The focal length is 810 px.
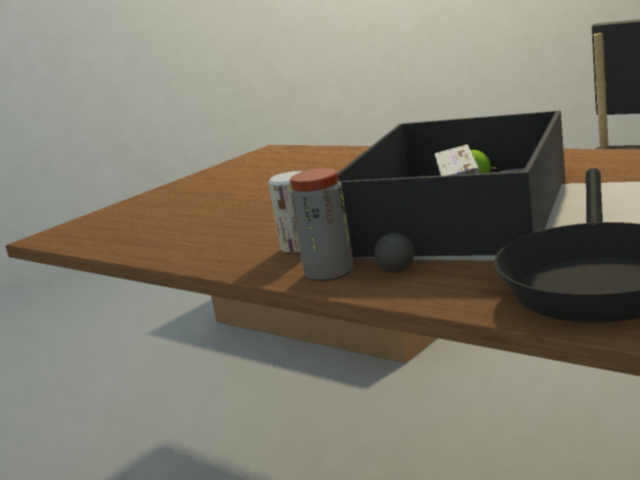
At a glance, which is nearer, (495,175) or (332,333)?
(495,175)

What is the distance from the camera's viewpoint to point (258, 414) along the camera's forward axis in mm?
2278

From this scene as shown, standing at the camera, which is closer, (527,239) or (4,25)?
(527,239)

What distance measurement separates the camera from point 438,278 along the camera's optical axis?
1117 millimetres

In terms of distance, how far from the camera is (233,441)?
216.4cm

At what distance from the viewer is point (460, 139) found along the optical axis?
5.000ft

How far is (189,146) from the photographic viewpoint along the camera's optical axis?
3.704 metres

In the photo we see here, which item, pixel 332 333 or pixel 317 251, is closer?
pixel 317 251

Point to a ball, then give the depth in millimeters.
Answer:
(394, 253), 1130 millimeters

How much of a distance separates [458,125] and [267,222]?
1.309 ft

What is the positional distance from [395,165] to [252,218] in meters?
0.288

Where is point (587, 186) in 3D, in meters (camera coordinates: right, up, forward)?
(0.391, 0.078, 1.190)

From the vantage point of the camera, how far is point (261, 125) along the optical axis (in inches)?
147.35

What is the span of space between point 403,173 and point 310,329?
3.858 feet

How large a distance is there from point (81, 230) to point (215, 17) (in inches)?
83.97

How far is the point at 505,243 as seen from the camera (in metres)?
1.148

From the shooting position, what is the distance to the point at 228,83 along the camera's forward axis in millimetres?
3660

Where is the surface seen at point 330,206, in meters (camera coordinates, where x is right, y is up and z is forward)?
(0.015, 0.047, 1.138)
